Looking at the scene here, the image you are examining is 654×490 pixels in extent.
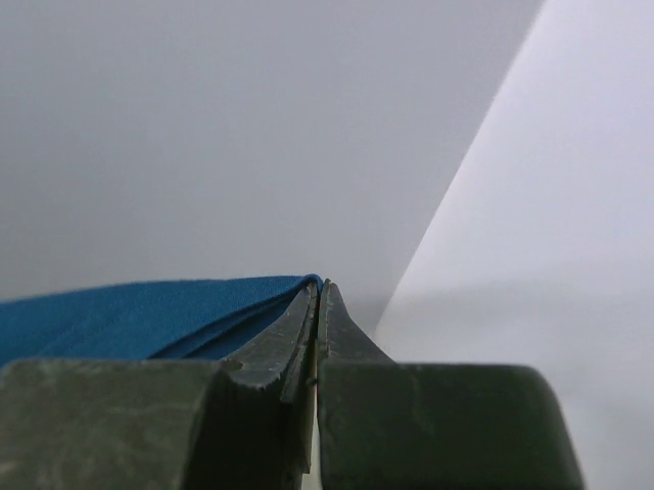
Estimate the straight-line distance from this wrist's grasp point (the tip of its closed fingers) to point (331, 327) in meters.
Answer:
0.049

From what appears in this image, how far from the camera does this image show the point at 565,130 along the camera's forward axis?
291 millimetres

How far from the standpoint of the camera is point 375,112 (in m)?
0.357

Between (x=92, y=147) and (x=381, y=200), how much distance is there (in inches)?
11.08

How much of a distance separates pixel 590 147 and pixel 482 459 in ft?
0.998

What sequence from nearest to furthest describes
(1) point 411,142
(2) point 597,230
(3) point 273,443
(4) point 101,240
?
(3) point 273,443 < (2) point 597,230 < (1) point 411,142 < (4) point 101,240

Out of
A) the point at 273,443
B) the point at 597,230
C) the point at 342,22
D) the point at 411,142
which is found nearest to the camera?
the point at 273,443

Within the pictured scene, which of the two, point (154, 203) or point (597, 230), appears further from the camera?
point (154, 203)

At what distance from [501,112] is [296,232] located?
0.804 ft

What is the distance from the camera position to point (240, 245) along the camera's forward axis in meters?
0.467

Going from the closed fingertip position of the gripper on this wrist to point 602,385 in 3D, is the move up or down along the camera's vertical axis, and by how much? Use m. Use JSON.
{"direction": "down", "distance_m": 0.077}

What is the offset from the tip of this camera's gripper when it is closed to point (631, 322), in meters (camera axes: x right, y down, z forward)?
(0.189, 0.031, 0.098)

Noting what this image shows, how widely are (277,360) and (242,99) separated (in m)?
0.290

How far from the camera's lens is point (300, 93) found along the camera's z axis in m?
0.330

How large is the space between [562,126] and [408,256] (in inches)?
11.00

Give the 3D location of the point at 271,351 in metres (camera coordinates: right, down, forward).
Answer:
(-0.014, 0.023, 0.086)

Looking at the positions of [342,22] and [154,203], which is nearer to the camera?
[342,22]

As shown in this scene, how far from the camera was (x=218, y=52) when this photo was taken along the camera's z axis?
0.294 m

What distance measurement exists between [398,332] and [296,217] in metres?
0.260

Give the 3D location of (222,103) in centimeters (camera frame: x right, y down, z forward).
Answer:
(-9.2, -11.4, 32.6)

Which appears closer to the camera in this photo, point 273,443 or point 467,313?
point 273,443

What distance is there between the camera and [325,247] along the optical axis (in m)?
0.498

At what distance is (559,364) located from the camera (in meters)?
0.302

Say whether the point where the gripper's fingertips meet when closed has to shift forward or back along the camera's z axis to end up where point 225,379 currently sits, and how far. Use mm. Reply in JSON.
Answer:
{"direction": "back", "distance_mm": 110}

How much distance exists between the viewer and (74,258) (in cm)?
43.7

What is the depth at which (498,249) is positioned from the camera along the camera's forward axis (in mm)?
368

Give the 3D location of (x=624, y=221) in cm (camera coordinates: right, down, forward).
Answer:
(18.2, -1.4, 24.9)
